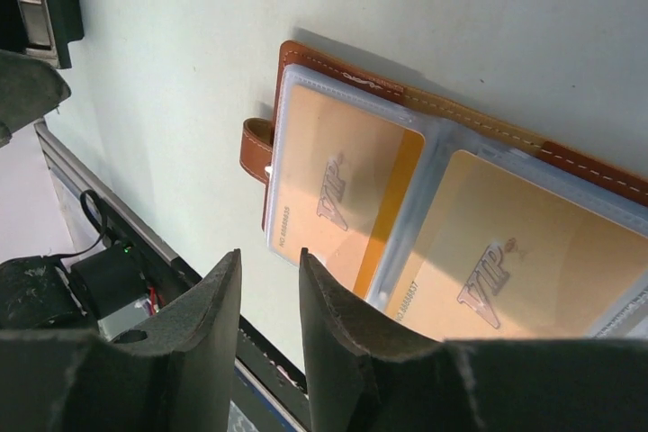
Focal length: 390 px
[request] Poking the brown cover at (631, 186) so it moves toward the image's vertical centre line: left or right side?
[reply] Right
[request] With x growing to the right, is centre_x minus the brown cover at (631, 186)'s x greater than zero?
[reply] No
